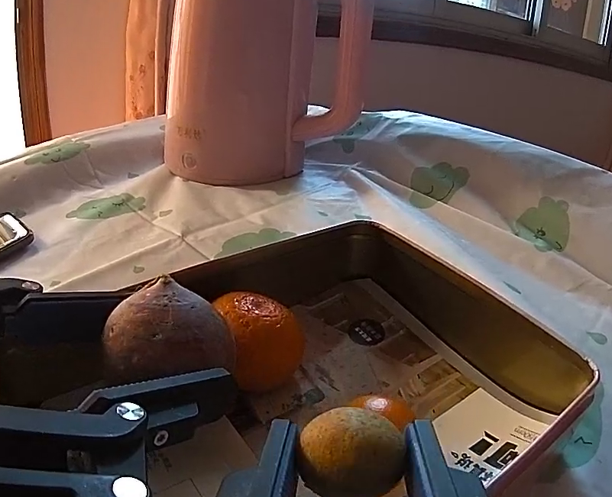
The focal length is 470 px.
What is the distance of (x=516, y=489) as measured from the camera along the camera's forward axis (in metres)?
0.129

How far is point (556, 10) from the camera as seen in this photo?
156.0 cm

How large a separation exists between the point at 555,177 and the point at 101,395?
1.170 ft

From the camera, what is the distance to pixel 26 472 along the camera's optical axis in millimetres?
72

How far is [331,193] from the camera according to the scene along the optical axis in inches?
15.39

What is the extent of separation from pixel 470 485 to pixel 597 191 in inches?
12.82

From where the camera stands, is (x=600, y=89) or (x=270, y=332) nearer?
(x=270, y=332)

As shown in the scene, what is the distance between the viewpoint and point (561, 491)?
151 mm

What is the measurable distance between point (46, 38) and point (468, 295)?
41.30 inches

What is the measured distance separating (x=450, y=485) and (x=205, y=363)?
8.9 cm

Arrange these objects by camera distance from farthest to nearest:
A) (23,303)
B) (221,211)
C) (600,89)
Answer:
(600,89) > (221,211) > (23,303)

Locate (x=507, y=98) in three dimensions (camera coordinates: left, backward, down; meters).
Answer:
(-0.700, -1.508, -0.557)

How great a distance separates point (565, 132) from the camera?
1.721 metres

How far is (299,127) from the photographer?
0.409 metres

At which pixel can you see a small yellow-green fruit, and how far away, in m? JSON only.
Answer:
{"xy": [351, 454], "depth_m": 0.099}

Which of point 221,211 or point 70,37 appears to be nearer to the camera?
point 221,211

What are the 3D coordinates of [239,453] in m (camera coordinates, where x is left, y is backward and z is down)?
(0.027, -0.169, 0.079)

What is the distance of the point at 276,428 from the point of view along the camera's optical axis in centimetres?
10.9
